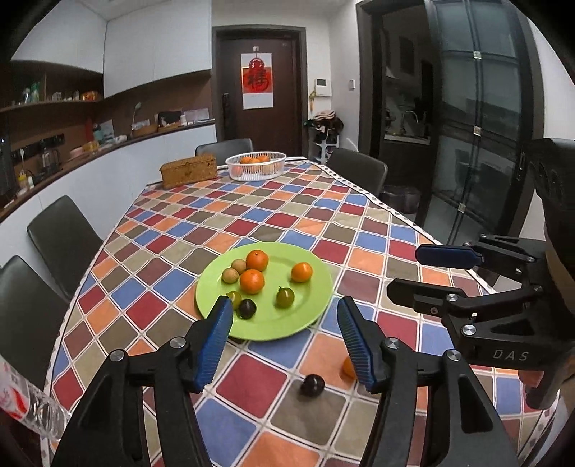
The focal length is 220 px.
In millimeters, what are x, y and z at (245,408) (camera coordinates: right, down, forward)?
(-45, 190, 201)

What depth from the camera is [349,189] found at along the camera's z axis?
0.756m

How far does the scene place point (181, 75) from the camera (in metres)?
1.332

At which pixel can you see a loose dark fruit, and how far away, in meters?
(312, 384), 0.209 meters

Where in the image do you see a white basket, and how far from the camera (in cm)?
(256,172), 87.0 cm

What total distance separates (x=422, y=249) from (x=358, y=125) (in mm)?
2020

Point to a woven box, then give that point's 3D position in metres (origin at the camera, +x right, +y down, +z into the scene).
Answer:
[188, 170], at (-0.421, -0.322, 0.867)

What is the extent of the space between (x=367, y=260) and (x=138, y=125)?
7.428 ft

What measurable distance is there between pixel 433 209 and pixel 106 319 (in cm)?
177.9

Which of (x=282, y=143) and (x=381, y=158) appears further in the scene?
(x=282, y=143)

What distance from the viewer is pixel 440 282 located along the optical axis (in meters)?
0.356

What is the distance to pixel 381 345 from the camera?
0.075m

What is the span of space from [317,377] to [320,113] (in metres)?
2.406

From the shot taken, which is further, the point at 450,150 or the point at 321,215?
the point at 450,150

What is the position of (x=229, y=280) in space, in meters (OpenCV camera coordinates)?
(-0.094, 0.060, 0.364)

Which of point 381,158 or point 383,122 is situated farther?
point 381,158

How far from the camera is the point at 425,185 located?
1.327 metres

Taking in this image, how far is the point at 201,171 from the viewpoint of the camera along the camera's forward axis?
0.889 metres

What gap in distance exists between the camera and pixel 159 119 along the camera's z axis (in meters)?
1.611

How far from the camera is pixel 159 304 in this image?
0.337 metres
